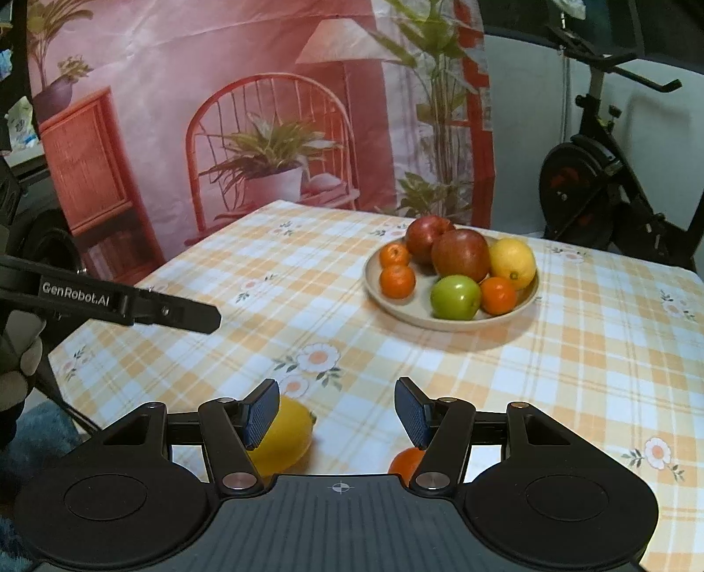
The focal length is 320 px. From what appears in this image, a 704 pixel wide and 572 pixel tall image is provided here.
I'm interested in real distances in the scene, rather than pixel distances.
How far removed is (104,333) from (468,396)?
1.548 feet

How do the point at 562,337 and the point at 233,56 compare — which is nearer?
the point at 562,337

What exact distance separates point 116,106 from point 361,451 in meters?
0.797

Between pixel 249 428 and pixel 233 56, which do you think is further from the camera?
pixel 233 56

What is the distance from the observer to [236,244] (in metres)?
0.553

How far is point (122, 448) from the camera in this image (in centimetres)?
5.9

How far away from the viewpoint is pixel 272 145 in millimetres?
703

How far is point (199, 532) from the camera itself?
41 millimetres

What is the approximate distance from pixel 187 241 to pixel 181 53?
1.532 ft

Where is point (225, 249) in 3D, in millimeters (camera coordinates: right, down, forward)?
(-195, -102, 546)

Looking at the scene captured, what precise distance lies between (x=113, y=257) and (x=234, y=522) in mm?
836

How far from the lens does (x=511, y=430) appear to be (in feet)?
0.238

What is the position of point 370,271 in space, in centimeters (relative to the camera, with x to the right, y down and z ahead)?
(3.8, -4.1, 37.1)

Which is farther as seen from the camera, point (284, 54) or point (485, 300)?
point (284, 54)

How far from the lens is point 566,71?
97.5cm

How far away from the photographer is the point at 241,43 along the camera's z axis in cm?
53.7

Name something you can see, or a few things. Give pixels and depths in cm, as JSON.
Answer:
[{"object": "beige plate", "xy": [387, 303], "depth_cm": 31.3}, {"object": "lemon", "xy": [281, 440], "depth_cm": 18.8}, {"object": "green apple", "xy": [454, 297], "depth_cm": 27.8}, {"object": "printed backdrop", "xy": [263, 110], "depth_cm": 64.8}, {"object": "mandarin", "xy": [405, 463], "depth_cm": 16.1}]

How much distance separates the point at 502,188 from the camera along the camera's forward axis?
1.318 metres
